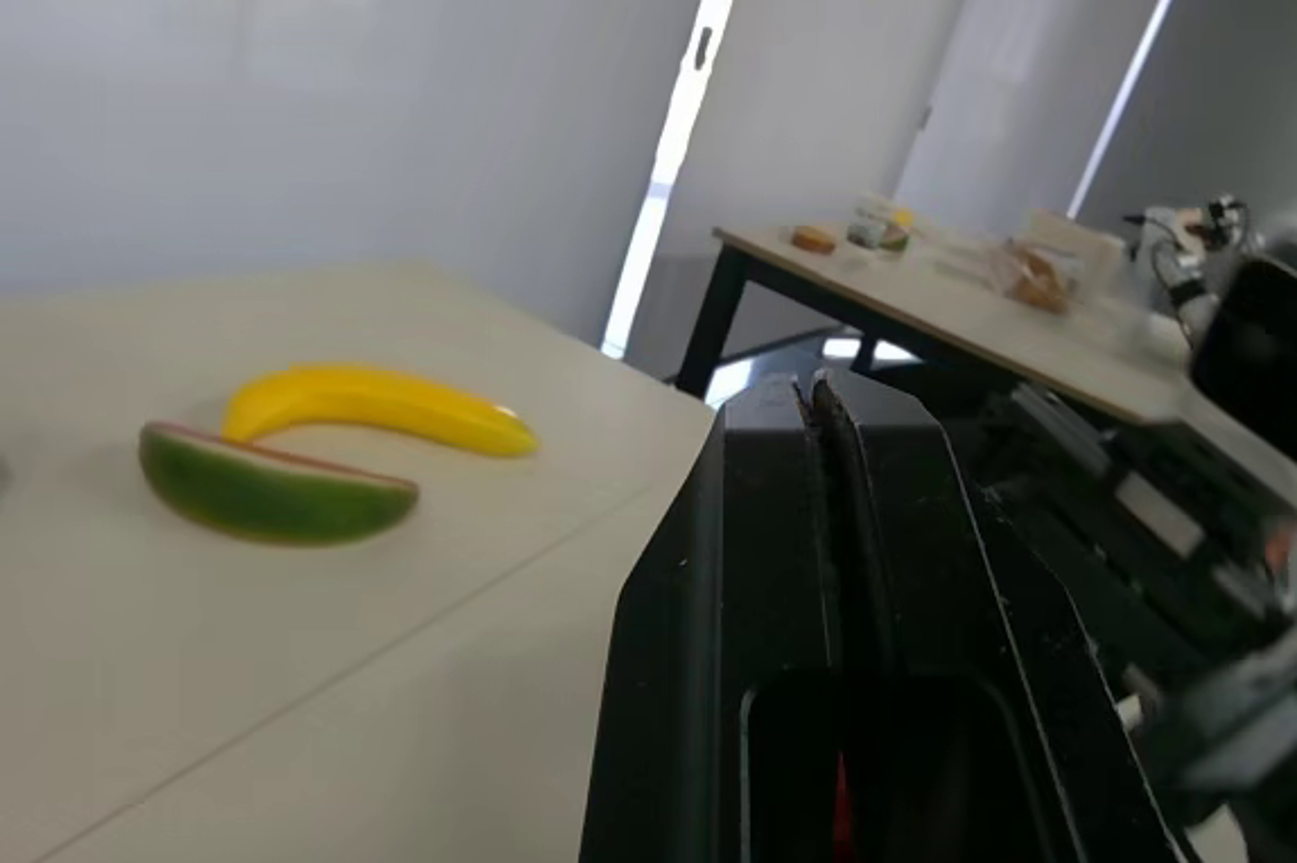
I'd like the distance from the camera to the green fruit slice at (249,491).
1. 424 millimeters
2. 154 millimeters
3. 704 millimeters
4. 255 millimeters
1
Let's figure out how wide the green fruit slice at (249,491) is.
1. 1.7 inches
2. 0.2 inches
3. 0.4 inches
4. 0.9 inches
1
